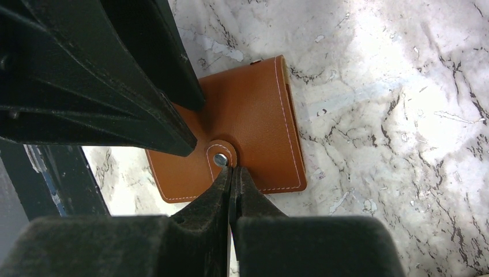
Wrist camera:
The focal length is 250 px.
The brown holder located at (243, 128) closer than 0.01 metres to the fingertips?
No.
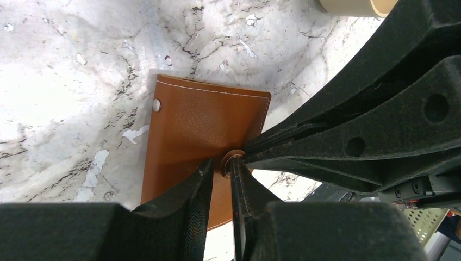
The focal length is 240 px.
The brown holder located at (209, 116) closer than 0.016 metres to the fingertips?
No.
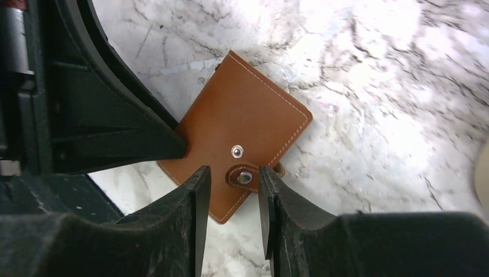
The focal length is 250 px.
The brown leather card holder located at (245, 120) closer than 0.062 metres to the fingertips?
Yes.
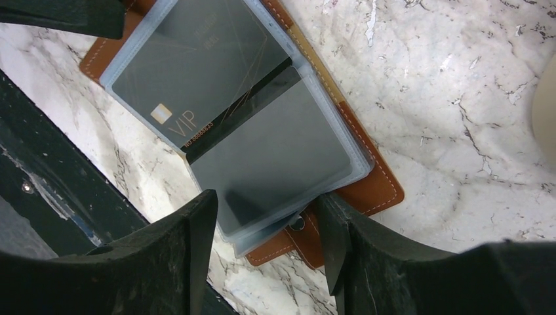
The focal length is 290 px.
The brown leather card holder located at (373, 193) closer than 0.13 metres to the fingertips?
Yes.
